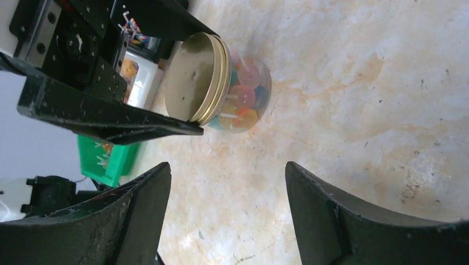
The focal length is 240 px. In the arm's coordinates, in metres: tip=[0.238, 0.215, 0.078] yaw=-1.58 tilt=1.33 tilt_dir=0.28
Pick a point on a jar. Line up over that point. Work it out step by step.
Jar: at (219, 83)
Where the gripper would land: (292, 177)
Error right in the picture ≈ -0.014 m
Error up in the picture ≈ 0.067 m
Picture right, in the arm's axes = (cos(yaw), sin(yaw)) = (cos(-1.58), sin(-1.58)) = (-0.009, -1.000)
Picture up, in the arm's axes = (-sin(yaw), cos(yaw)) = (1.000, -0.009)
Move = error right * picture right + error up * picture up = -0.014 * (-0.009, -1.000) + 0.067 * (1.000, -0.009) = (0.067, 0.013) m
Goal = tip + move = (0.238, 0.215) + (0.067, 0.013) = (0.305, 0.228) m
Length of the move = sqrt(0.067^2 + 0.013^2) = 0.068 m
Lined up before the move (within 0.02 m)? 0.068 >= 0.02, so no
